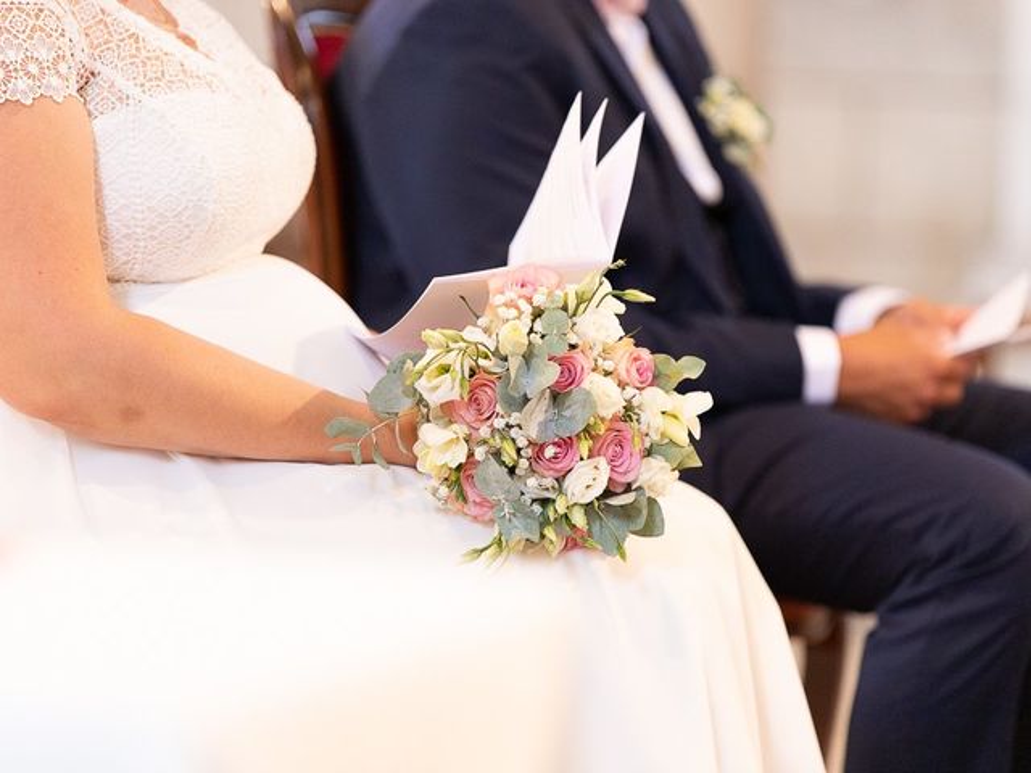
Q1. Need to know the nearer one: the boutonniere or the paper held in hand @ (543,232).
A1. the paper held in hand

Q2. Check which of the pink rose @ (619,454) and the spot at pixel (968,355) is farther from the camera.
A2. the spot at pixel (968,355)

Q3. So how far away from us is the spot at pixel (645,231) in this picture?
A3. 221 cm

